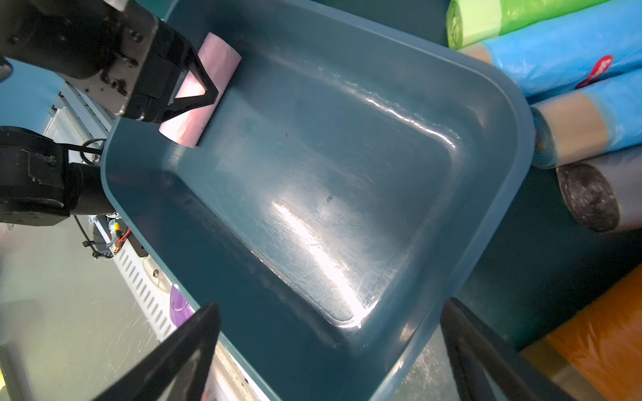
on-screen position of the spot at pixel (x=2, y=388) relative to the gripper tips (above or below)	below
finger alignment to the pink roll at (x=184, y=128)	172 mm to the left, 30 mm up
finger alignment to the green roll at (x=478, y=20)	116 mm to the right, 121 mm up
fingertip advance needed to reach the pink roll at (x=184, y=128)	213 mm
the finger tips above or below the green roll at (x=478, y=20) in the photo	below
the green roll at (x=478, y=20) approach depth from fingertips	148 mm
